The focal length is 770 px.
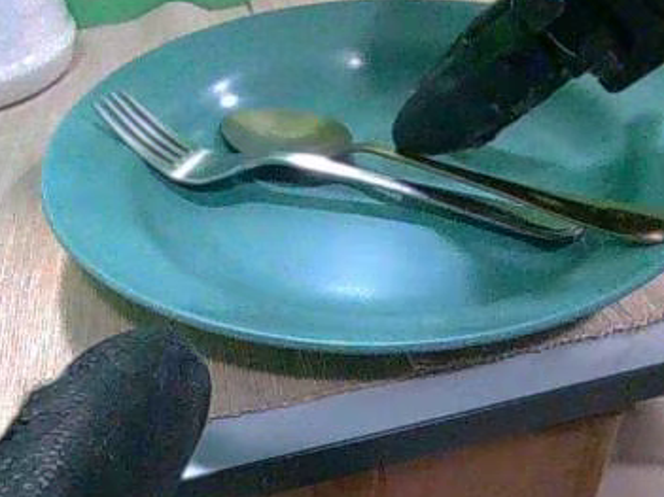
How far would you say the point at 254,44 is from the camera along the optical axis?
0.341m

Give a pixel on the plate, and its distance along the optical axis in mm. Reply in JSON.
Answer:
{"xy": [339, 257], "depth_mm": 262}

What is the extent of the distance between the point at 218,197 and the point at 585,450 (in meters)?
0.292

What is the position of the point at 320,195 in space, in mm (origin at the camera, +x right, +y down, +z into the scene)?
(-4, -19, 291)

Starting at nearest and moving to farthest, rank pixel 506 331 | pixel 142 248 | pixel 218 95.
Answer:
pixel 506 331, pixel 142 248, pixel 218 95

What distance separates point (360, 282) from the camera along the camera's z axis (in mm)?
251

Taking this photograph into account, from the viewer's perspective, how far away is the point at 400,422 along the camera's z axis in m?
0.202

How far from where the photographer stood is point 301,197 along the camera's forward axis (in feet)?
0.954

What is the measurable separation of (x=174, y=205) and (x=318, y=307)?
73 mm

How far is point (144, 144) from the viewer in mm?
294

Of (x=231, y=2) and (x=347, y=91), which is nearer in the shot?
(x=347, y=91)

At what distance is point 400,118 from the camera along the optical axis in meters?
0.297

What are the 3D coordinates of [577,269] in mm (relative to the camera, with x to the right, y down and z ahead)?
(77, 7, 239)

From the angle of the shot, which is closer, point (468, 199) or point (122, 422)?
point (122, 422)

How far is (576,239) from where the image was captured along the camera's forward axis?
0.249 metres

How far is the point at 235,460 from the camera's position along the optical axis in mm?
199

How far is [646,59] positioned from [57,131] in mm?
197

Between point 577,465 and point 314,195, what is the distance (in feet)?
0.922
